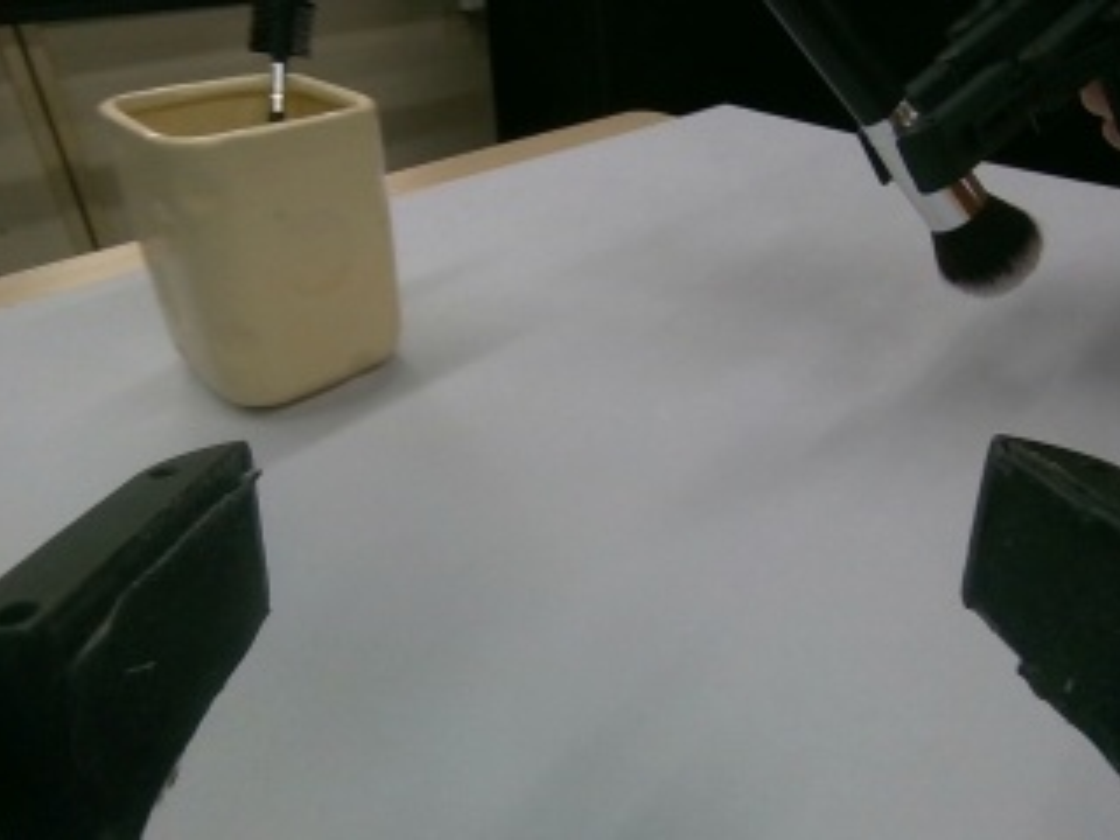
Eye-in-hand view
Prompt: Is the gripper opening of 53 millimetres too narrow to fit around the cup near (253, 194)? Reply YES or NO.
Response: YES

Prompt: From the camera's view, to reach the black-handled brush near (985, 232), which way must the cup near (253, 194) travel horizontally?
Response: right

